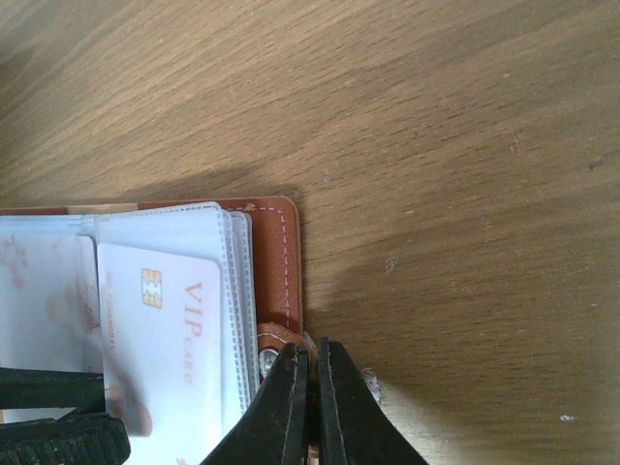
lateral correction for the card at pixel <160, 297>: Left 4.5 cm.
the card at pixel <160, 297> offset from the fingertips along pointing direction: 2.0 cm.
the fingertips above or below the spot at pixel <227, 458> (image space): Above.
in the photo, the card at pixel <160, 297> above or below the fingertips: Above.
